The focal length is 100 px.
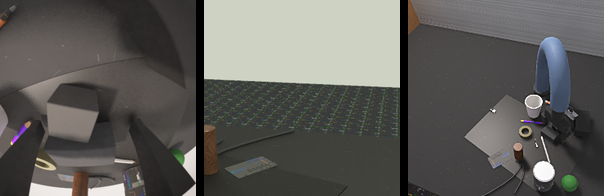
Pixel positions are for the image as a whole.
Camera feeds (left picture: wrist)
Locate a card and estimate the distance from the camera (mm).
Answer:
[65, 177], 206 mm

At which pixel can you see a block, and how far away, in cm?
(83, 151), 7.2 cm

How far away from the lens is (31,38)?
56mm

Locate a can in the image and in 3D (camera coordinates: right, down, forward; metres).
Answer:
[134,181], at (0.083, 0.173, 0.143)

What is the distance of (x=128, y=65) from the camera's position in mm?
73

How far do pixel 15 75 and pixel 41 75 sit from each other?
3.1 centimetres

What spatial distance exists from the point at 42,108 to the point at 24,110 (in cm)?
2.5

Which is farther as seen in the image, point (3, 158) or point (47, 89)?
point (47, 89)

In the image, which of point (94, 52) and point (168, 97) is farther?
point (168, 97)

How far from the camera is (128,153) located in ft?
0.459

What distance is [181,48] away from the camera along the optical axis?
1.15 inches

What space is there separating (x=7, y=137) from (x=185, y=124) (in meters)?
0.331

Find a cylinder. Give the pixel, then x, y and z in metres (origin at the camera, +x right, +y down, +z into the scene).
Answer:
(80,184), at (-0.029, 0.183, 0.147)

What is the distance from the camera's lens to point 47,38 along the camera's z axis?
59 millimetres

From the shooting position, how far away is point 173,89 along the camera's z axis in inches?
3.42

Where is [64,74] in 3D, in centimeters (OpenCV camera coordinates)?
(-2.7, -1.9, 7.4)

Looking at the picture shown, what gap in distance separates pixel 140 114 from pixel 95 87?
0.058 meters

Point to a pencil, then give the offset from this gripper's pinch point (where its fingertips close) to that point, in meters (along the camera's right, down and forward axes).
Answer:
(21, 131), offset (-0.085, 0.014, -0.001)

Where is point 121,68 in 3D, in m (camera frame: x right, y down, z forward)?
(0.019, -0.023, 0.074)

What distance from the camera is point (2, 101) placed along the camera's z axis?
7.8 cm

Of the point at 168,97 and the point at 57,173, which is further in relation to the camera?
the point at 57,173

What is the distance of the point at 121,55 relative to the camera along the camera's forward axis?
0.071 m
